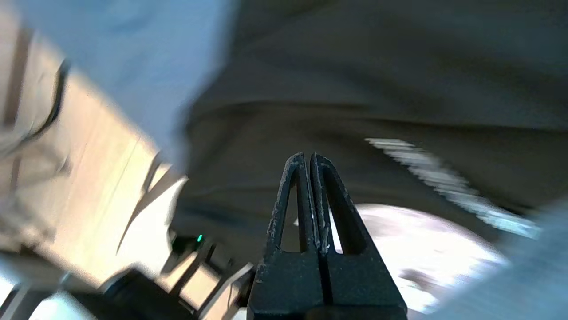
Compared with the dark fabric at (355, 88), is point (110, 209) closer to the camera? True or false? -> False.
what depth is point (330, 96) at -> 15.3 centimeters.
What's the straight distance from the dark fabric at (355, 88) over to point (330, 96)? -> Close to 1.3 centimeters.
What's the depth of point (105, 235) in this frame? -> About 125.3 centimeters from the camera.
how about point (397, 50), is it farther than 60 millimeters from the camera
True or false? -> True.
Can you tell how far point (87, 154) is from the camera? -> Roughly 117.2 centimeters.
